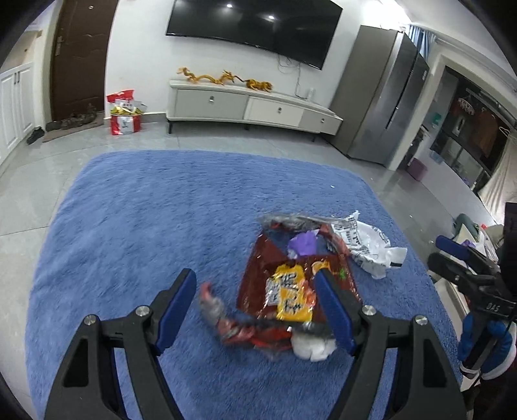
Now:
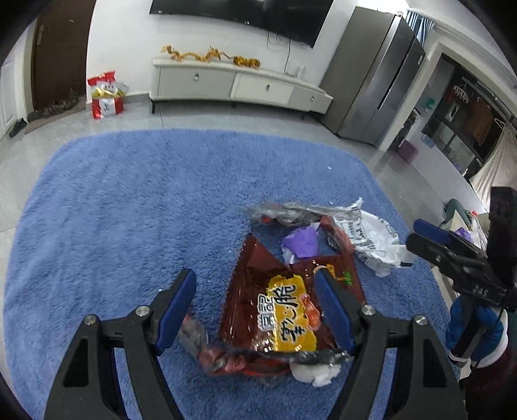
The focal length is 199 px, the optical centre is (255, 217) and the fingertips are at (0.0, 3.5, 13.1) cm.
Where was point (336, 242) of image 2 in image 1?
[334, 247]
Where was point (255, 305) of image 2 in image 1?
[263, 287]
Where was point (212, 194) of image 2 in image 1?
[231, 206]
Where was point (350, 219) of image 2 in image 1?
[347, 228]
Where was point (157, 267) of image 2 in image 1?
[186, 260]
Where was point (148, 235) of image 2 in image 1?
[178, 235]
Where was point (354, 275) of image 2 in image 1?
[349, 274]
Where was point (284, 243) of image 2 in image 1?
[289, 245]
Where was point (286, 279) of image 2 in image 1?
[289, 268]
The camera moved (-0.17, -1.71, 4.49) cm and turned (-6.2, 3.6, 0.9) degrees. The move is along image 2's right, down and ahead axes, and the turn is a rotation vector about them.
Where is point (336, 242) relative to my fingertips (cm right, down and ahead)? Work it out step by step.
In image 1: (334, 247)
Lens distortion: small
Corrected for the turn = (334, 247) rotated by (6.2, -3.6, -0.9) degrees = (319, 224)
Parallax in y = 224 - 242 = -18 px
Pixels from centre = 224 - 217 = 7 px
Depth = (focal length · move down - pixels from centre · move ahead) / parallax = (199 · (-1.71) - 7 · 4.49) / (-18) = (-340.29 - 31.43) / (-18) = -371.72 / (-18) = 20.7 cm
Right of the camera ≈ 9.0 cm
Down from the camera ≈ 2.7 cm
From the fingertips = (right, down, depth) - fingertips = (9.0, 2.7, 20.7) - (0.0, 3.5, 13.1) = (9.0, -0.8, 7.6) cm
If I closed now, would that point be between the fingertips? no
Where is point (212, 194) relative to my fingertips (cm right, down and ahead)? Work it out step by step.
In image 1: (231, 206)
Lens distortion: too large to triangulate
Depth ≈ 21.3 cm
Right of the camera ≈ -4.7 cm
Down from the camera ≈ -2.6 cm
From the fingertips = (right, down, depth) - fingertips = (-4.7, -2.6, 21.3) - (0.0, 3.5, 13.1) = (-4.7, -6.1, 8.2) cm
If I closed now, would that point be between the fingertips? no
